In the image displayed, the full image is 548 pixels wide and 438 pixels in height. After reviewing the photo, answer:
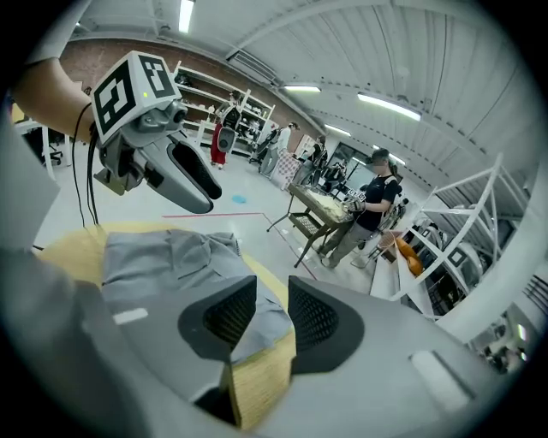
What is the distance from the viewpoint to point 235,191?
2060 mm

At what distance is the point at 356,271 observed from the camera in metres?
1.726

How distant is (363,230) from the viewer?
1.142 metres

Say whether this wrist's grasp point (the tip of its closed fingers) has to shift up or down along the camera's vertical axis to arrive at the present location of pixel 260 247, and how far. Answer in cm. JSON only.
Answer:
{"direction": "down", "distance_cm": 30.7}

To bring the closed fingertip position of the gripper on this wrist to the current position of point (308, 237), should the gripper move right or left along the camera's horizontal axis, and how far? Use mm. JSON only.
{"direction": "right", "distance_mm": 358}

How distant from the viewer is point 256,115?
352.2cm

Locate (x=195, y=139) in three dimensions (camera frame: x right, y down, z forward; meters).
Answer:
(-2.131, -2.009, 2.912)

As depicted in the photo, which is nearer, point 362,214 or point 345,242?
point 362,214

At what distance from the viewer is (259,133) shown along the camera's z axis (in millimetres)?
4029

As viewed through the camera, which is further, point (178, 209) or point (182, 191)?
point (178, 209)

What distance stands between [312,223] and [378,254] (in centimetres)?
209.4

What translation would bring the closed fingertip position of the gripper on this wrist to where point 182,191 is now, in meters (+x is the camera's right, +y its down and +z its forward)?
(-0.085, -0.076, 0.007)

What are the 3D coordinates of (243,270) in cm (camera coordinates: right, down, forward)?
(-5.4, 10.2, 21.5)

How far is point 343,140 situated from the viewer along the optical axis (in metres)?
5.328

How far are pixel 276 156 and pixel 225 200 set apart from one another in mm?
2107

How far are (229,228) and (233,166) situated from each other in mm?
2237

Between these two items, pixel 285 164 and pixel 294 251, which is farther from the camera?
pixel 285 164

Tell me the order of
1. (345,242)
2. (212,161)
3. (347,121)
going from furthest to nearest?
(347,121), (212,161), (345,242)

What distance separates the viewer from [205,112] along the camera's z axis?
2863mm

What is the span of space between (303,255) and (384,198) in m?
0.942

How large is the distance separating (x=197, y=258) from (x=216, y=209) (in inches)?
55.76

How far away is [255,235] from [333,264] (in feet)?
3.484

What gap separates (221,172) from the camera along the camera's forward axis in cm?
242.8

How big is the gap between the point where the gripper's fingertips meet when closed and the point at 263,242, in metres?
1.335

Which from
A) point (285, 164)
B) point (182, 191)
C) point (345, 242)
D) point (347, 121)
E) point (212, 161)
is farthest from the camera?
point (347, 121)

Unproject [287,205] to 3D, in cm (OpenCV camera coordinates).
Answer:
(26.3, -15.7, 254.0)

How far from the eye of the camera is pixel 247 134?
388.0 cm
